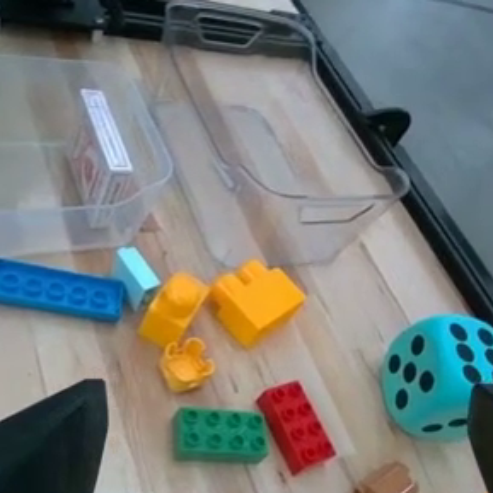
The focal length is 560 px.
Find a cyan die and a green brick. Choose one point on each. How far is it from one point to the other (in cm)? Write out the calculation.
Cyan die: at (449, 355), depth ≈ 42.9 cm
Green brick: at (217, 434), depth ≈ 38.4 cm
Difference across the image ≈ 18.5 cm
Depth difference = 42.9 - 38.4 = 4.5 cm
Straight-line distance = √(difference across the image² + depth difference²) = √(18.5² + 4.5²) = 19.0 cm
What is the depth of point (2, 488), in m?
0.069
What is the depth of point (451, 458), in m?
0.479
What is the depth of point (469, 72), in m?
3.566
